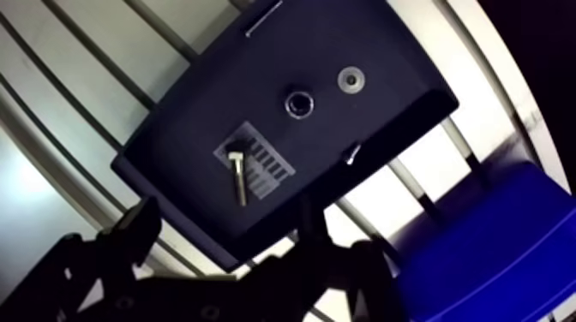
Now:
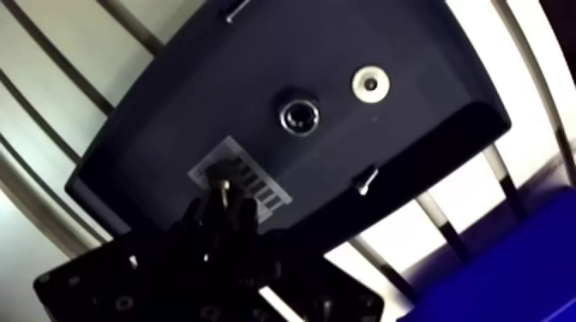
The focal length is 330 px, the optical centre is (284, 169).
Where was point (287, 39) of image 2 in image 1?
[289, 48]
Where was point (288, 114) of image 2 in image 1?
[291, 102]
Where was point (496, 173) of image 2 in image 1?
[462, 151]
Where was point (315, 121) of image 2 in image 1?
[311, 107]
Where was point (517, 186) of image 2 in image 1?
[480, 160]
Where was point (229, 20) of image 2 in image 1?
[247, 35]
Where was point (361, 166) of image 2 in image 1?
[347, 143]
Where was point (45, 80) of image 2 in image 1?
[93, 79]
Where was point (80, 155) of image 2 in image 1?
[122, 142]
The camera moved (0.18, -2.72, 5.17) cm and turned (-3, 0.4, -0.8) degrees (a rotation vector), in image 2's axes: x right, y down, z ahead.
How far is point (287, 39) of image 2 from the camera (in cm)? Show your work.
In image 1: (289, 48)
Lens distortion: too large to triangulate
Estimated depth ≈ 14.1 cm
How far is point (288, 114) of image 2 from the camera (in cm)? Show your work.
In image 1: (291, 102)
Lens distortion: small
Corrected for the turn = (291, 102) rotated by (3, -0.4, 0.8) degrees = (290, 84)
Parallax in y = 84 − 114 = -30 px
Pixels from centre = 84 − 169 = -85 px
Depth = (focal length × move down − pixels from centre × move ahead) ÷ parallax = (330 × (-2.72) − (-85) × 5.17) ÷ (-30) = (-897.6 − (-439.45)) ÷ (-30) = -458.15 ÷ (-30) = 15.3 cm
